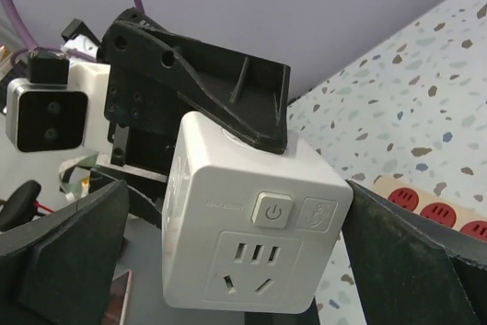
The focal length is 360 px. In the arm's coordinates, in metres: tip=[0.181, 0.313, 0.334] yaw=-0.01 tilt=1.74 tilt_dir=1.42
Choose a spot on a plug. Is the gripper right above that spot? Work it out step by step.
Plug: pixel (253, 217)
Spot straight below the gripper: (232, 188)
Gap right in the picture ≈ 0.016 m
Gap up in the picture ≈ -0.030 m
Picture right, in the arm's axes = (cos(yaw), sin(yaw)) = (cos(-0.01), sin(-0.01)) = (1.000, -0.010)
Picture up, in the arm's axes = (-sin(yaw), cos(yaw)) = (0.010, 1.000)
Move = gap right × picture right + gap up × picture up = 0.016 × (1.000, -0.010) + (-0.030) × (0.010, 1.000) = (0.016, -0.030) m
Goal = tip + move = (0.181, 0.313) + (0.016, -0.030) = (0.197, 0.283) m
Length of the move = √(0.016² + (-0.030)²) = 0.034 m
Lined up (within 0.02 m)? 0.034 ≥ 0.02, so no
